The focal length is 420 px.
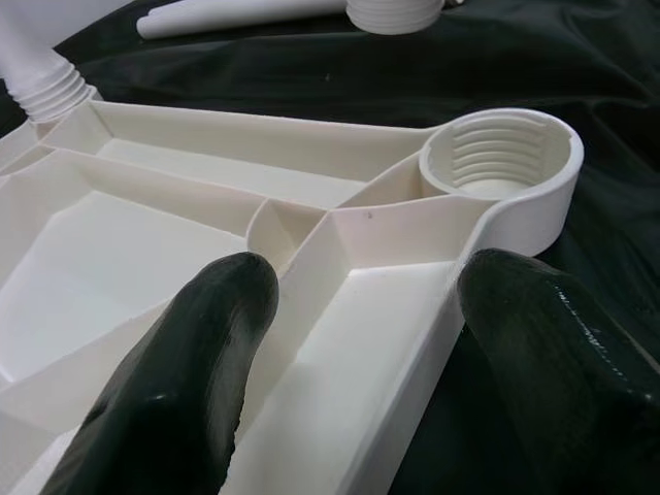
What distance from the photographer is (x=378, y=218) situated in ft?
0.493

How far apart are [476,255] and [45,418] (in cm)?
15.6

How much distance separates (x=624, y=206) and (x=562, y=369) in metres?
0.135

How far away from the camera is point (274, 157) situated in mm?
231

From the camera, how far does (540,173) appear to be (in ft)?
0.550

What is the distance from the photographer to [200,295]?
73 mm

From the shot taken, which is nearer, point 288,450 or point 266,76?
point 288,450

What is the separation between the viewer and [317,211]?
0.535 feet

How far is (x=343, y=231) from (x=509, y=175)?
0.077 m

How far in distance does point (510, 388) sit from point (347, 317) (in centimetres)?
7.6

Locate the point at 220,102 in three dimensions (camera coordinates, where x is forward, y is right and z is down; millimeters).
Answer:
(332, -94, -113)

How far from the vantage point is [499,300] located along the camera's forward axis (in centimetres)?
8.4

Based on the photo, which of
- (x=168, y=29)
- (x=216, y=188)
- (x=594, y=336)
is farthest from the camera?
(x=168, y=29)

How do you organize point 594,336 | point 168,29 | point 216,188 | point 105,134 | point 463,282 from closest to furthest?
point 594,336 < point 463,282 < point 216,188 < point 105,134 < point 168,29

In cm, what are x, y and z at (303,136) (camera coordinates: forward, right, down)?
(21.0, -1.7, -5.4)

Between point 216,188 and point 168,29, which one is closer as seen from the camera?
point 216,188

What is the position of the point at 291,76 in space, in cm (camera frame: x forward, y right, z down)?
(33.3, -3.7, -13.4)

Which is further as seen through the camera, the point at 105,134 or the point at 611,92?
the point at 105,134

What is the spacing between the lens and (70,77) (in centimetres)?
29.3

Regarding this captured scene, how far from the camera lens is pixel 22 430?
0.143m

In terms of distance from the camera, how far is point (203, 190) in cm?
20.3

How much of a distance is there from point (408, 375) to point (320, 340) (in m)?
0.047
